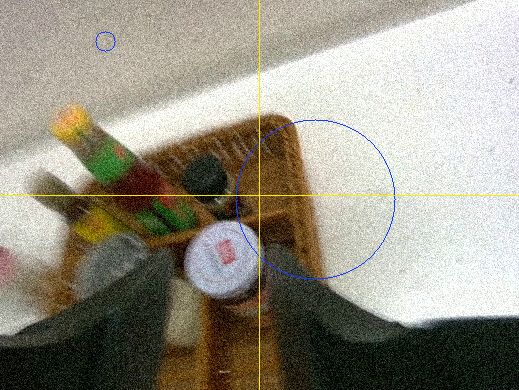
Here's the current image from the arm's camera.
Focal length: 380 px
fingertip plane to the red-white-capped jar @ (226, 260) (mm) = 75
